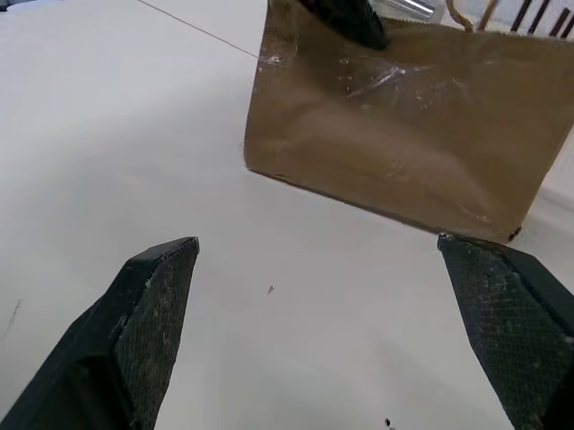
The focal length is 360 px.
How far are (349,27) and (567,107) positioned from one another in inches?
5.19

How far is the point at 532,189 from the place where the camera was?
217mm

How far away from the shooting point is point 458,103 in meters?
0.216

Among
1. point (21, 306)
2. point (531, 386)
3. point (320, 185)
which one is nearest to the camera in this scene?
point (531, 386)

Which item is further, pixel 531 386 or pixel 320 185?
pixel 320 185

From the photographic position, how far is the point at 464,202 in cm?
23.2

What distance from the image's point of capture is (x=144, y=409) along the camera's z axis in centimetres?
6.6

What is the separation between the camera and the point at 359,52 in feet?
0.721

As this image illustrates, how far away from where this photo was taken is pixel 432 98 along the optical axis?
0.220m

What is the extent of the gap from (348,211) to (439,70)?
11.1 centimetres

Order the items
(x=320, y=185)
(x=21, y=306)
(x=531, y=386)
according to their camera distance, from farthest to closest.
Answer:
(x=320, y=185) → (x=21, y=306) → (x=531, y=386)

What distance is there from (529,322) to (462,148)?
18.3 centimetres

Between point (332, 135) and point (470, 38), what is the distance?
9.8 centimetres

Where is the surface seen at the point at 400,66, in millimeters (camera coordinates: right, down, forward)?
(74, -93, 219)

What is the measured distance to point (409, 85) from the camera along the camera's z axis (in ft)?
0.729

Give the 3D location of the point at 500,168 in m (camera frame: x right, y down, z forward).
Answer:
(0.137, -0.029, 0.220)

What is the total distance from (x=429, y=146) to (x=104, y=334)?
222 millimetres

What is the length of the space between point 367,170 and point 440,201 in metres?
0.053

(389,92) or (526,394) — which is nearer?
(526,394)

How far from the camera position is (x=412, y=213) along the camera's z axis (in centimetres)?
25.0

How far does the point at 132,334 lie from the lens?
0.205ft

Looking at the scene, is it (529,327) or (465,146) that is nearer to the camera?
(529,327)

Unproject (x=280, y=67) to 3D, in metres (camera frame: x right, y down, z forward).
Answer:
(-0.001, -0.103, 0.246)
